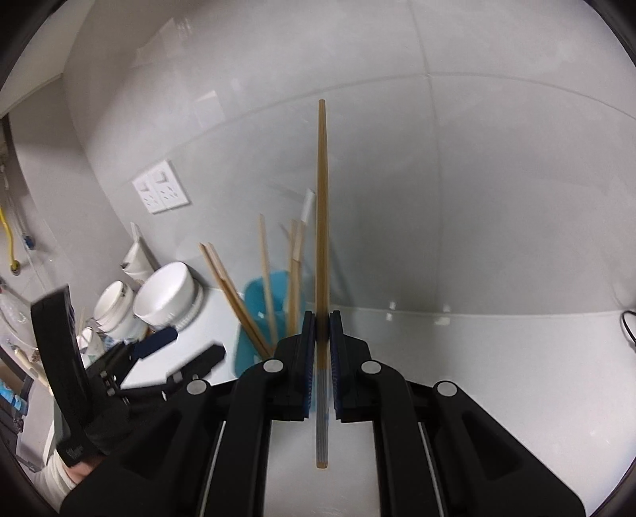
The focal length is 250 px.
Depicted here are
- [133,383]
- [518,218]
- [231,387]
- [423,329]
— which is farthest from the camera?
[133,383]

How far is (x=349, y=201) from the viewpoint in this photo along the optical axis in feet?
0.901

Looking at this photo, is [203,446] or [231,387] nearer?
[203,446]

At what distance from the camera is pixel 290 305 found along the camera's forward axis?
27.7 cm

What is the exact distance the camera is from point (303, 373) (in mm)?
80

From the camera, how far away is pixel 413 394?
0.071 m

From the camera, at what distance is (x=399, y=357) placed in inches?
12.86

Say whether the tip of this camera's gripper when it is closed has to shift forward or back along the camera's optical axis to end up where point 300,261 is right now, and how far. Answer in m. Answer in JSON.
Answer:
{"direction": "forward", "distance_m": 0.146}

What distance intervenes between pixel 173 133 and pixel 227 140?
0.110 m

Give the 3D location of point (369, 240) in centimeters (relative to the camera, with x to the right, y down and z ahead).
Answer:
(5.6, -2.2, 30.5)

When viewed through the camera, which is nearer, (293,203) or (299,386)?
(299,386)

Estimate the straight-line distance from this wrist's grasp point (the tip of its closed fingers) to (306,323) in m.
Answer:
0.021

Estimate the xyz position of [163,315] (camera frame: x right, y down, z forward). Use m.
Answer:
(-0.348, 0.124, 0.435)

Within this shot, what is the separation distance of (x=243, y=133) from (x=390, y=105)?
6.66 inches

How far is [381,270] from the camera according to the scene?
33.2 centimetres

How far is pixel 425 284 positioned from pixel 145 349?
13.82 inches

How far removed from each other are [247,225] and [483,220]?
1.060ft

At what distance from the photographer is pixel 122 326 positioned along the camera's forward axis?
430 millimetres

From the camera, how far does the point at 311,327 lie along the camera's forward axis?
11.1 cm

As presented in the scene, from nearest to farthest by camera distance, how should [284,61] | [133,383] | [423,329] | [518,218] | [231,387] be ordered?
[231,387] → [284,61] → [518,218] → [423,329] → [133,383]

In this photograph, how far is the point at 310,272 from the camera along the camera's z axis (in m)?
0.389

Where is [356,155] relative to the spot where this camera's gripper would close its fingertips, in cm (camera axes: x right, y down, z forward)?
(3.1, -14.1, 10.4)

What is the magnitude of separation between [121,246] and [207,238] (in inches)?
15.89

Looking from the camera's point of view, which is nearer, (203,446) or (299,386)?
(203,446)

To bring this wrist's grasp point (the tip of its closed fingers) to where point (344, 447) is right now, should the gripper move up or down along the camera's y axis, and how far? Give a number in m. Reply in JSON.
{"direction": "down", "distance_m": 0.208}

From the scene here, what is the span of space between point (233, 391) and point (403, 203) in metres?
0.242

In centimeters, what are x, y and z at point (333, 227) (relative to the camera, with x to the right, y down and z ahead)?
(1.1, -3.9, 30.9)
